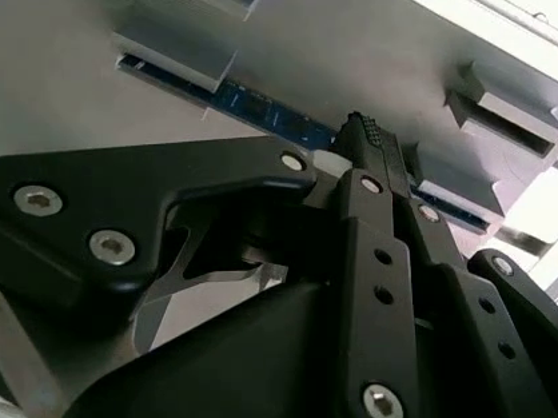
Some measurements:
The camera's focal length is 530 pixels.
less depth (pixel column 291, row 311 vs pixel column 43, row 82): pixel column 291, row 311
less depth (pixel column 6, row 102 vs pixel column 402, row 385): pixel column 402, row 385
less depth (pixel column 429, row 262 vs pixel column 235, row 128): pixel column 429, row 262
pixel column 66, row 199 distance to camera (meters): 0.082
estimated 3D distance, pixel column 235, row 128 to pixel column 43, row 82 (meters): 0.072
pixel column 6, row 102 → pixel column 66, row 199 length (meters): 0.148
